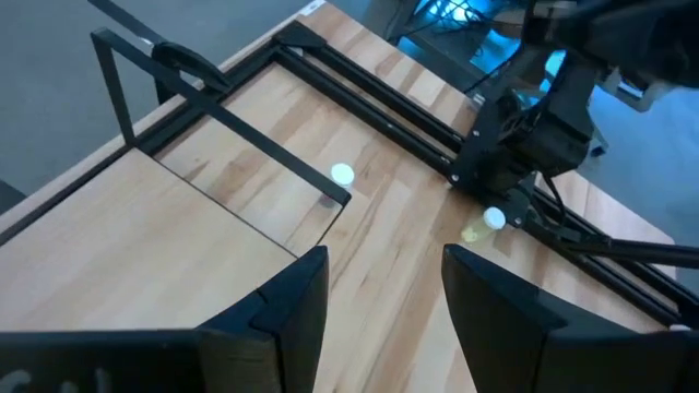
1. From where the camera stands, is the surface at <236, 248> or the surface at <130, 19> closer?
In the comparison between the surface at <236, 248> and the surface at <130, 19>, the closer to the camera is the surface at <236, 248>.
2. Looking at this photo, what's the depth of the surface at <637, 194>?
The photo places the surface at <637, 194> at a depth of 1958 millimeters.
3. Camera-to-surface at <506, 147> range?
Along the camera's viewing axis, the surface at <506, 147> is 455 millimeters out.
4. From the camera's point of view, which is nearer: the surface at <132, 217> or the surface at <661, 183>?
Between the surface at <132, 217> and the surface at <661, 183>, the one that comes first in depth is the surface at <132, 217>.
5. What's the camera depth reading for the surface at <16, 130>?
The z-distance from the camera to the surface at <16, 130> is 1123 millimeters.
